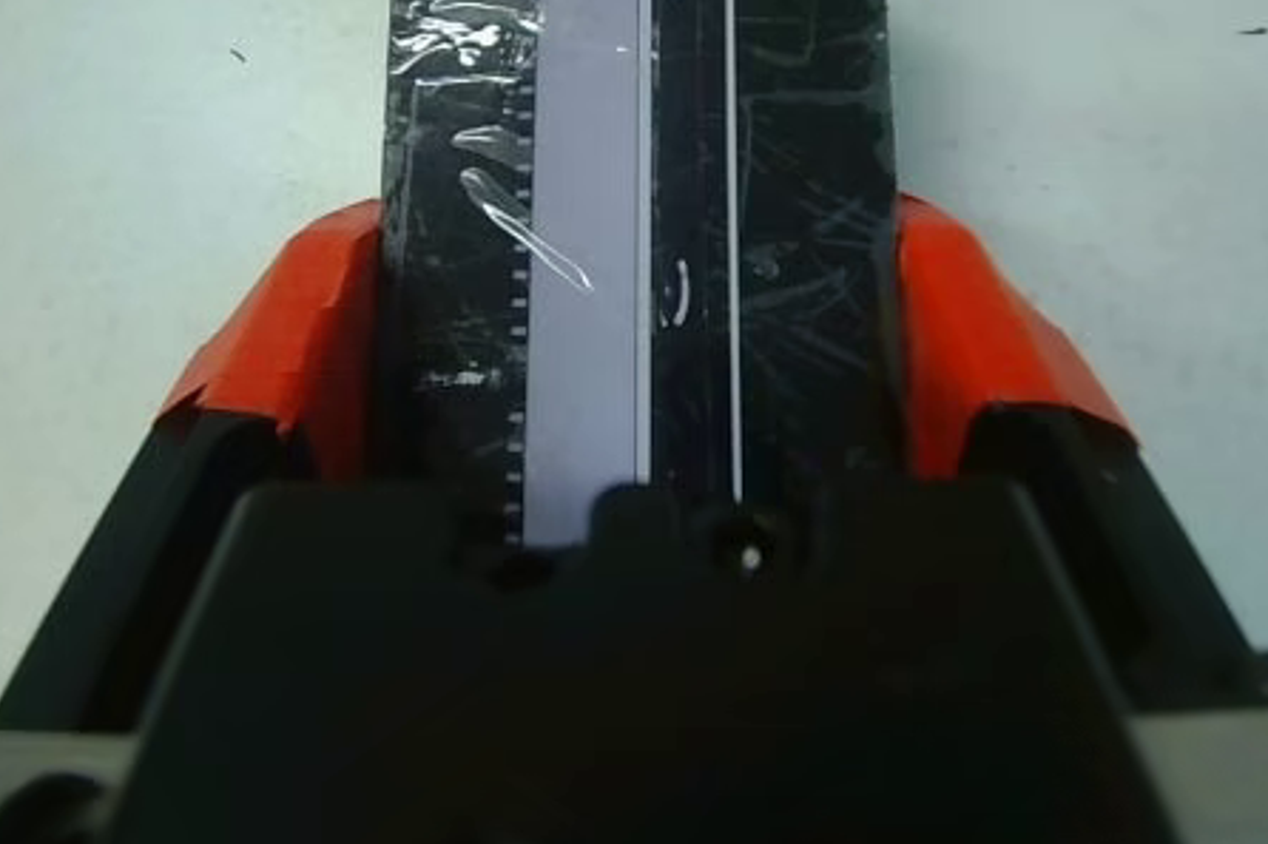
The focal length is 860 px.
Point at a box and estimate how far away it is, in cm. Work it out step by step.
Location: (638, 166)
Endpoints: (384, 179), (890, 162)
Span in pixels = sqrt((890 - 384)^2 + (179 - 162)^2) = 506 px
True span: about 6.4 cm
Distance from the camera = focal length * true span / span in pixels = 860 * 6.4 / 506 = 10.9 cm
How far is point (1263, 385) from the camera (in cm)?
12.4
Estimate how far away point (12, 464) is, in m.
0.155
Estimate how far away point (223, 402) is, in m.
0.081
